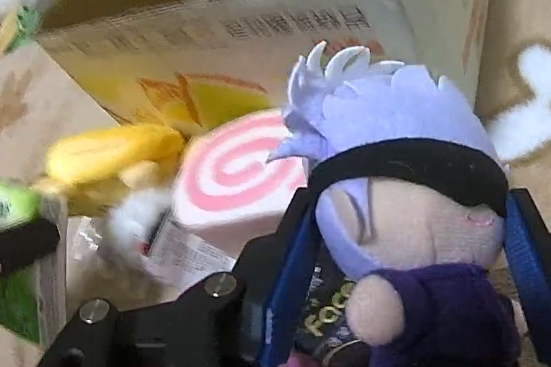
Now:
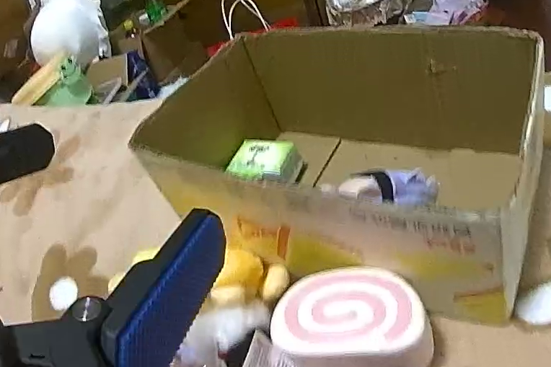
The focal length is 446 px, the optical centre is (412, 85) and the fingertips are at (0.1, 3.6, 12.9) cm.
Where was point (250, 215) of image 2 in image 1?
[148, 72]
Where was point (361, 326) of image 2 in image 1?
[266, 178]
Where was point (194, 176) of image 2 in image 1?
[86, 43]
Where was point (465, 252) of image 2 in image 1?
[366, 46]
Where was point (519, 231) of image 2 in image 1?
[455, 31]
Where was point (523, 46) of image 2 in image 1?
out of view
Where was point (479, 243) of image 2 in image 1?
[380, 28]
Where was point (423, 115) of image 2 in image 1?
out of view
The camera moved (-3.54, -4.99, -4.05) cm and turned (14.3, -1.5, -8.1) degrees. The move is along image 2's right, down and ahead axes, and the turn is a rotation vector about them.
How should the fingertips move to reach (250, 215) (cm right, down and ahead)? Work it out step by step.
In image 1: (148, 72)
Lens distortion: too large to triangulate
Depth by eye ≈ 23.5 cm
Right of the camera ≈ -9.2 cm
Down from the camera ≈ 7.4 cm
From the fingertips = (right, down, depth) − fingertips = (-9.2, 7.4, 23.5) − (0.1, 3.6, 12.9) = (-9.3, 3.8, 10.6) cm
Would closing now pinch that exact spot? no
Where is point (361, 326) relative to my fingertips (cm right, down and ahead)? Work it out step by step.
In image 1: (266, 178)
Lens distortion: large, but it has little effect on this depth
Corrected for the turn = (266, 178) rotated by (-14.3, 1.5, 8.1) degrees = (247, 278)
Parallax in x = 247 − 361 = -114 px
Pixels from centre = 247 − 412 = -165 px
Depth = (focal length × move right − pixels from centre × move ahead) / parallax = (446 × (-3.54) − (-165) × (-4.05)) / (-114) = (-1578.84 − 668.25) / (-114) = -2247.09 / (-114) = 19.7 cm
Right of the camera ≈ -2.5 cm
Down from the camera ≈ 11.9 cm
From the fingertips = (right, down, depth) − fingertips = (-2.5, 11.9, 19.7) − (0.1, 3.6, 12.9) = (-2.6, 8.3, 6.8) cm
Would closing now pinch that exact spot? no
